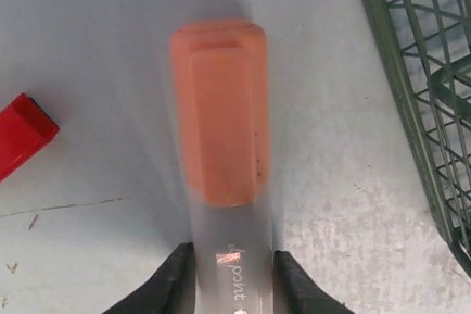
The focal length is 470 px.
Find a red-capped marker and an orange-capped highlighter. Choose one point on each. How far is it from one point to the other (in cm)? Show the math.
Red-capped marker: at (21, 129), depth: about 11.5 cm
Orange-capped highlighter: at (218, 53), depth: about 10.2 cm
Difference in the image plane: about 5.2 cm
Depth difference = 11.5 - 10.2 = 1.3 cm
Straight-line distance = sqrt(difference in the image plane^2 + depth difference^2) = sqrt(5.2^2 + 1.3^2) = 5.4 cm
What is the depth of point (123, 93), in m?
0.124
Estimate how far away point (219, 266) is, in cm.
13.7
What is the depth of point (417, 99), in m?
0.126
